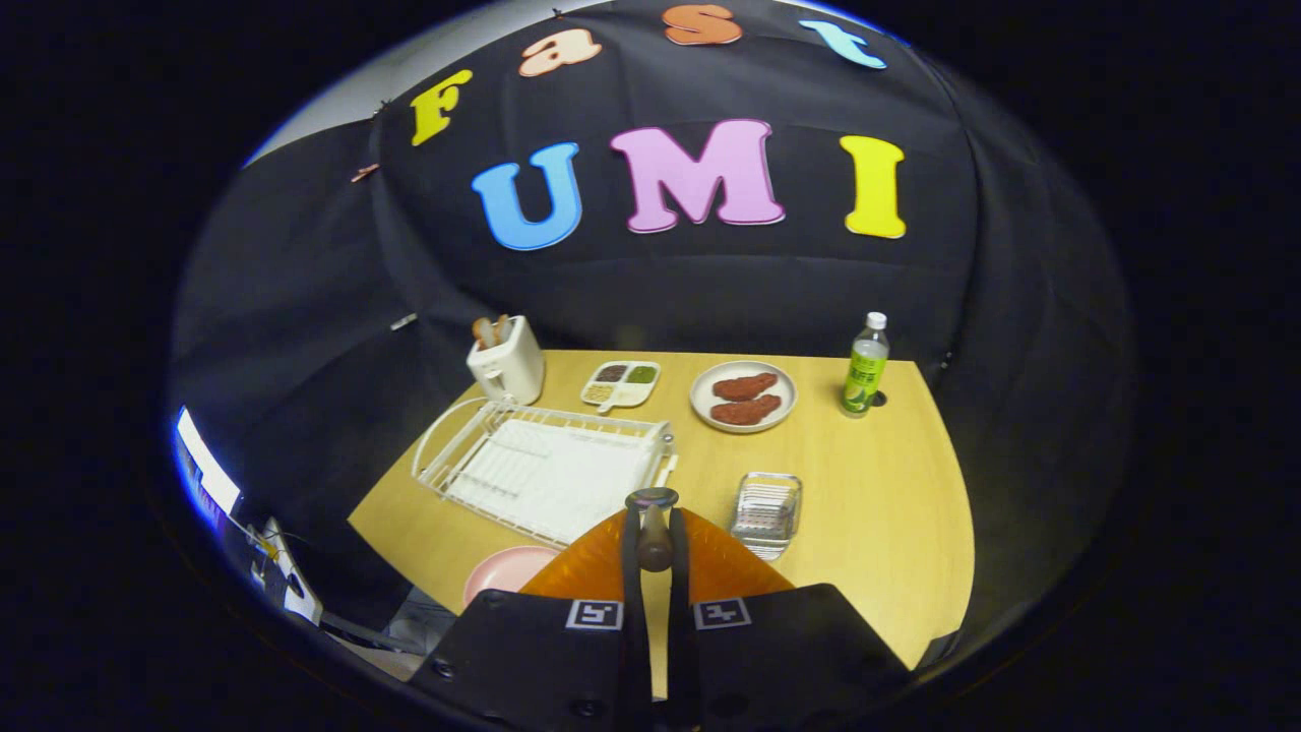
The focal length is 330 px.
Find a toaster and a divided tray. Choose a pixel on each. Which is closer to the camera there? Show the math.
Toaster: at (505, 363), depth ≈ 64.9 cm
Divided tray: at (621, 383), depth ≈ 74.0 cm
Comparison: 64.9 < 74.0
Closer to the camera: toaster
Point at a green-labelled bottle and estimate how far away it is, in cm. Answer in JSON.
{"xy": [865, 366], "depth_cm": 47.7}
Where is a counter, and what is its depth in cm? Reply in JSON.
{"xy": [894, 478], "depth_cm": 40.7}
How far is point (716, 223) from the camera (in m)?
0.67
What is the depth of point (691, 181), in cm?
61.3
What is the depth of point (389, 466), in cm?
88.7
